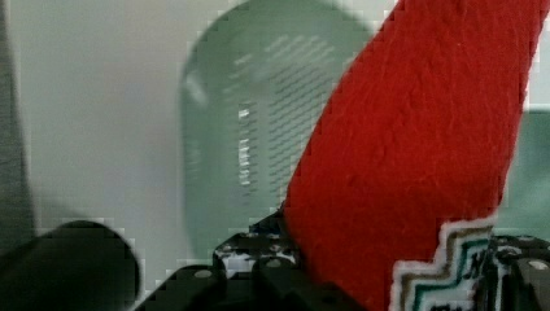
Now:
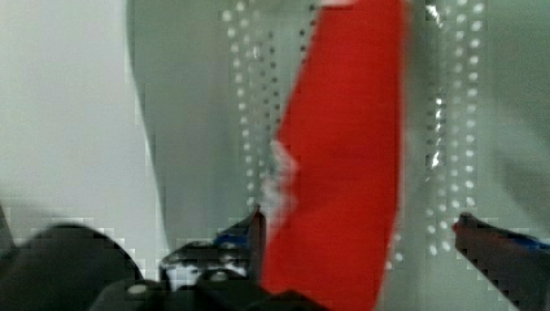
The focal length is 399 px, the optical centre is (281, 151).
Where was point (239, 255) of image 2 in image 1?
on the gripper
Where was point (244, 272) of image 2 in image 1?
on the gripper
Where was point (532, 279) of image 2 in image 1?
on the gripper
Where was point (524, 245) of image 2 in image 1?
on the gripper
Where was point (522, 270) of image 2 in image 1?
on the gripper
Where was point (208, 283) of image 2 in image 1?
on the gripper
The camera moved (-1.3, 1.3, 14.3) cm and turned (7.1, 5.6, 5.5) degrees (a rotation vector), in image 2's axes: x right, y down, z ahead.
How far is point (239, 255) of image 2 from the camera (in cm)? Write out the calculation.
Match in image 1: it moves with the camera, so can't triangulate
Depth: about 11.8 cm
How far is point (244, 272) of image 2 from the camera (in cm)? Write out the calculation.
Match in image 1: it moves with the camera, so can't triangulate
Depth: about 11.1 cm
